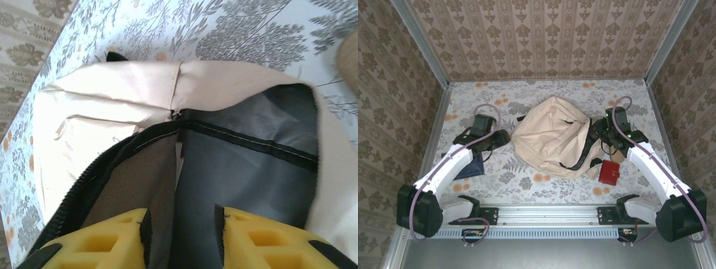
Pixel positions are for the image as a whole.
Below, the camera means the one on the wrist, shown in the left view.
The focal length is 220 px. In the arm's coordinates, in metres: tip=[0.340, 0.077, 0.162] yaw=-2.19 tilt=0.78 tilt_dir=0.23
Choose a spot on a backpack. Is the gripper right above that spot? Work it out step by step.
Backpack: at (112, 107)
Spot straight below the gripper: (268, 176)
Offset right in the picture ≈ -0.149 m
Offset up in the picture ≈ 0.073 m
Picture right, in the arm's axes = (cos(yaw), sin(yaw)) = (cos(-2.19), sin(-2.19)) = (-0.580, -0.814)
Picture up, in the arm's axes = (-sin(yaw), cos(yaw)) = (0.814, -0.580)
Move = offset right · picture right + offset up · picture up = -0.149 · (-0.580, -0.814) + 0.073 · (0.814, -0.580) = (0.146, 0.079) m
Target = tip + move = (0.340, 0.077) + (0.146, 0.079) = (0.486, 0.156) m
Distance to move = √(0.146² + 0.079²) = 0.166 m
Lined up (within 0.02 m)? 0.166 ≥ 0.02, so no
